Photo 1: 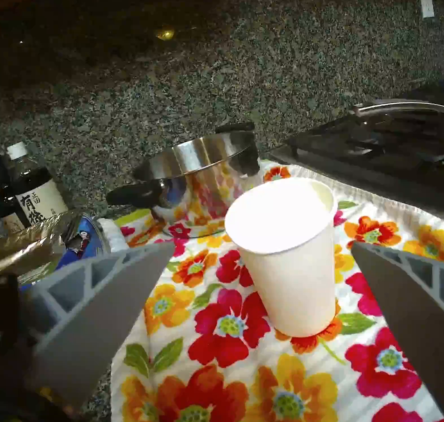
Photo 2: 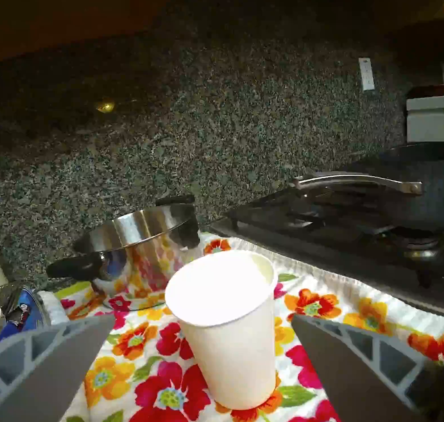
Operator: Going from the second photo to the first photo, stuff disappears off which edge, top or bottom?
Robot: Top.
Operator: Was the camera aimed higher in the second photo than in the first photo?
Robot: Yes.
